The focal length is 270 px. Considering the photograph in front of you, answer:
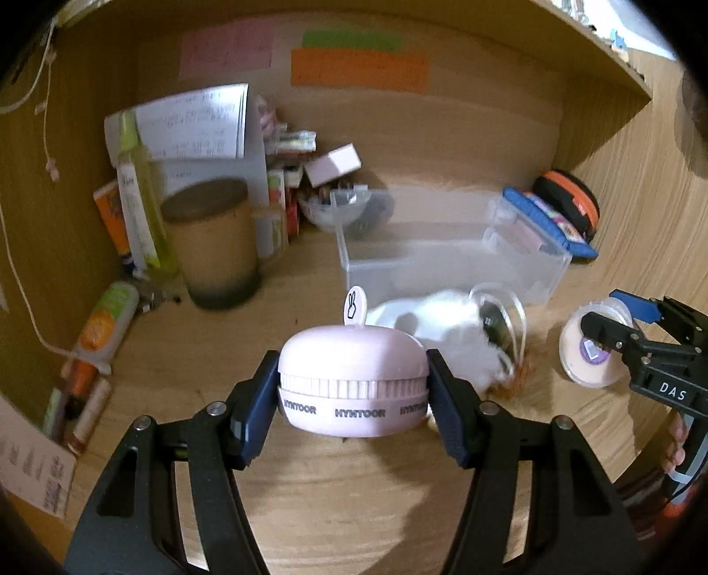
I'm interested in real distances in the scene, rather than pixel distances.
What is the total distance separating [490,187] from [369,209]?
0.28 meters

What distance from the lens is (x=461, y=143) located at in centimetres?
39.1

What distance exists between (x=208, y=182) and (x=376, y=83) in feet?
0.91

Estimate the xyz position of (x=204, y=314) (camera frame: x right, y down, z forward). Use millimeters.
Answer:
(-154, 28, 250)

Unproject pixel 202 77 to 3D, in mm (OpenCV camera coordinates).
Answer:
(-220, -304, 260)

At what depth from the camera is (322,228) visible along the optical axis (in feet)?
1.24

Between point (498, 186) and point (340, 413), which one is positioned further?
point (498, 186)

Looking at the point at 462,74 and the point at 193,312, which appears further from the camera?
the point at 462,74

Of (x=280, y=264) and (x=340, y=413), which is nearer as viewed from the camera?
(x=340, y=413)

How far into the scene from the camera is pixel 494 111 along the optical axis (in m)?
0.35

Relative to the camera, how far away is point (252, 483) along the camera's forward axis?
136mm

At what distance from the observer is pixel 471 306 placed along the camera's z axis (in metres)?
0.16

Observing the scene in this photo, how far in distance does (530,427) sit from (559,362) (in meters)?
0.22

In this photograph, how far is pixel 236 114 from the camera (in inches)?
7.28

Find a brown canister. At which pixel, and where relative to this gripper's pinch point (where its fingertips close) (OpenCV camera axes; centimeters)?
(213, 244), offset (-11.9, -7.1, 7.7)

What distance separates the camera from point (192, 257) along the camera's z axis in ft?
0.68

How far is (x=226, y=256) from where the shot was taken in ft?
0.73
